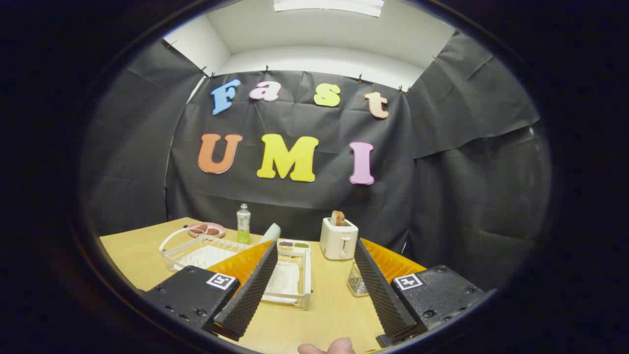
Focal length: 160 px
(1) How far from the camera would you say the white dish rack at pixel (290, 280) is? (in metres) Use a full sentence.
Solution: Along the camera's viewing axis, the white dish rack at pixel (290, 280) is 0.364 metres out.
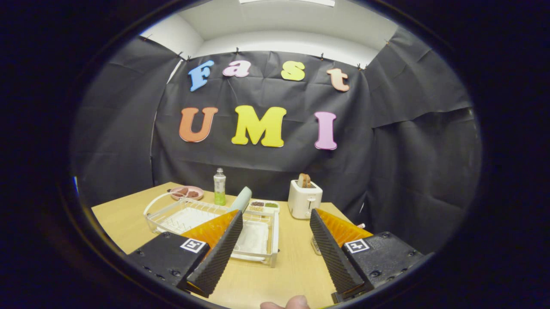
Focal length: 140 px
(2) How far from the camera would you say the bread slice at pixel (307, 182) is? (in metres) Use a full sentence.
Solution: Along the camera's viewing axis, the bread slice at pixel (307, 182) is 0.612 metres out.
